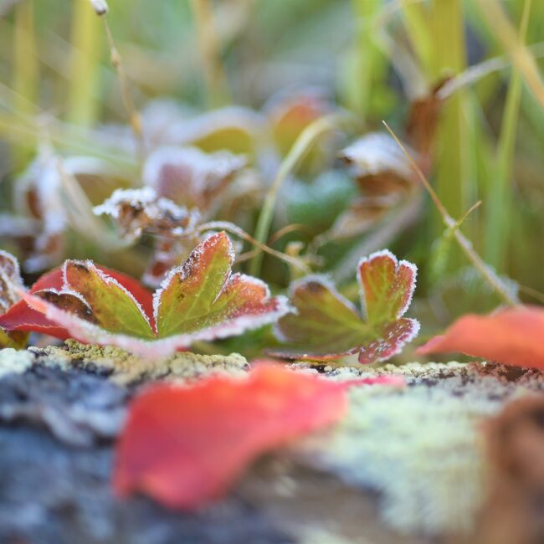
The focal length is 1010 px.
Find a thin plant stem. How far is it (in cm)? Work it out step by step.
Pixel: (457, 232)
Endpoints: (382, 121), (509, 304)
Size in the image = sqrt((509 - 382)^2 + (304 - 121)^2) = 223 px
True size ≈ 3.7 cm
Distance from the camera = focal length * true size / size in the image = 1010 * 3.7 / 223 = 16.8 cm
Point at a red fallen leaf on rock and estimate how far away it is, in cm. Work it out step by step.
Pixel: (216, 430)
Endpoints: (115, 470), (344, 382)
Size in the image = sqrt((344 - 115)^2 + (470 - 382)^2) = 245 px
True size ≈ 3.0 cm
Distance from the camera = focal length * true size / size in the image = 1010 * 3.0 / 245 = 12.4 cm
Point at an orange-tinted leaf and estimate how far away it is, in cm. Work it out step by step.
Pixel: (136, 310)
Endpoints: (0, 317), (284, 297)
Size in the image = sqrt((284 - 0)^2 + (317 - 297)^2) = 285 px
True size ≈ 4.3 cm
Distance from the camera = focal length * true size / size in the image = 1010 * 4.3 / 285 = 15.2 cm
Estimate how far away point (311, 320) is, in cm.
17.1
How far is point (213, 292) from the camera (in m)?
0.155
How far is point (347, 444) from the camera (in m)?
0.127
